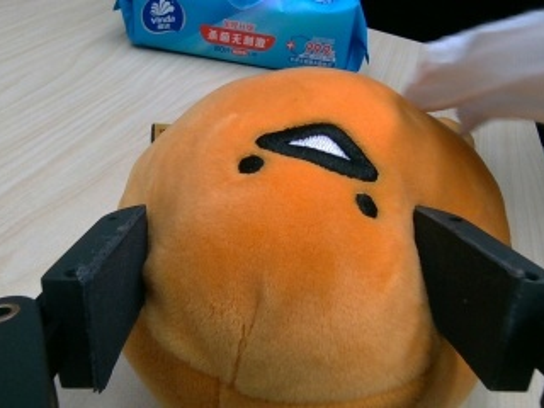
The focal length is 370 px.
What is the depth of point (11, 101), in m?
0.245
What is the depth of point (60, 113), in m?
0.243
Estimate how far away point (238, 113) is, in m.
0.090
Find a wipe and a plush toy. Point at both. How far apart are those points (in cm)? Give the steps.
Wipe: at (264, 33), depth ≈ 29.5 cm
Plush toy: at (281, 182), depth ≈ 7.7 cm
Offset in the image plane ≈ 13.3 cm
Depth offset = 29.5 - 7.7 = 21.8 cm
Distance = √(offset in the image plane² + depth offset²) = √(13.3² + 21.8²) = 25.5 cm
